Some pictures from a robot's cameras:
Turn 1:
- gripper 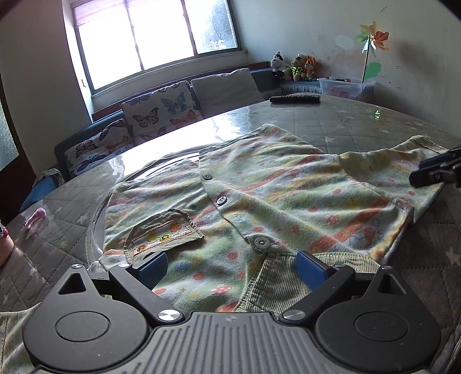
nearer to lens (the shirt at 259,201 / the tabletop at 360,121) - the shirt
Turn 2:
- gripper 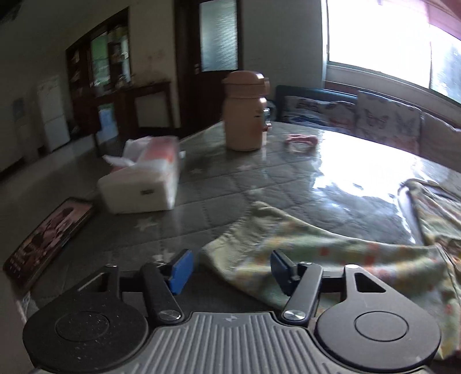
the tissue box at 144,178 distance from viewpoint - 23 centimeters
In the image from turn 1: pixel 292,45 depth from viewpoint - 174 centimeters
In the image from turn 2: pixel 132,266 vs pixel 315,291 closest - pixel 315,291
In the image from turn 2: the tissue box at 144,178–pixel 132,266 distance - 10 centimeters
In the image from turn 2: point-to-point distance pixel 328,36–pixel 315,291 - 288 centimeters
